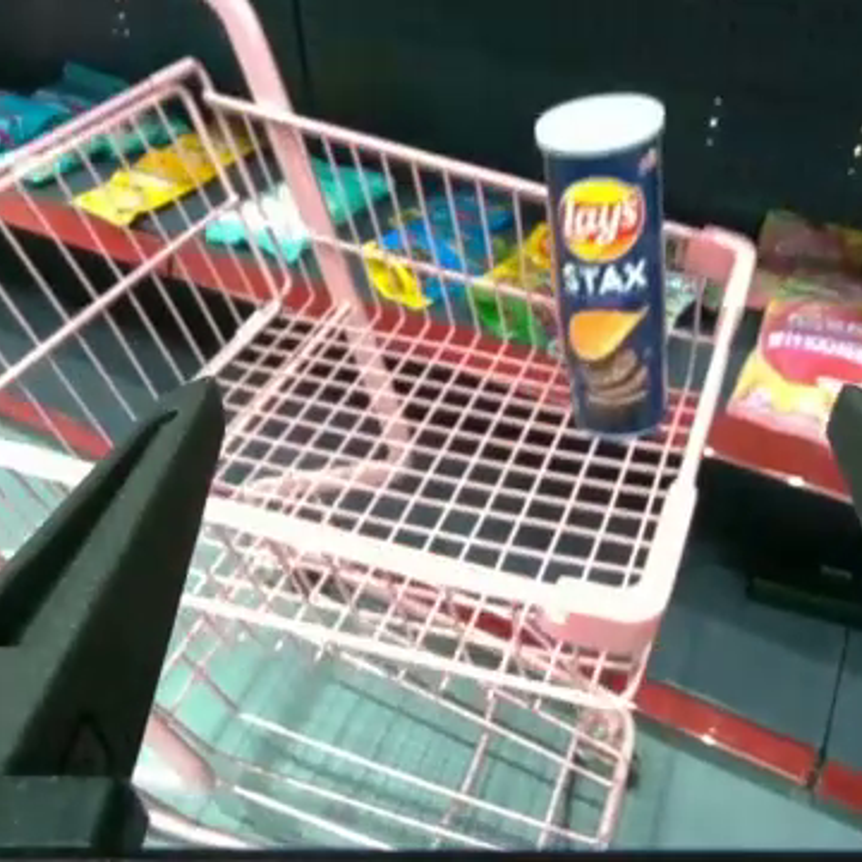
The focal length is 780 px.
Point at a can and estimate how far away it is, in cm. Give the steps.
Location: (604, 264)
Edge pixels: (599, 96), (599, 432)
Span in the image = 432 − 96 = 336 px
Real span ≈ 20.6 cm
Depth = focal length × real span / span in the image = 780 × 20.6 / 336 = 47.8 cm
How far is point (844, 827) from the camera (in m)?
0.928
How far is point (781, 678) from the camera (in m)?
0.960
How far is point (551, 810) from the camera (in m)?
0.912
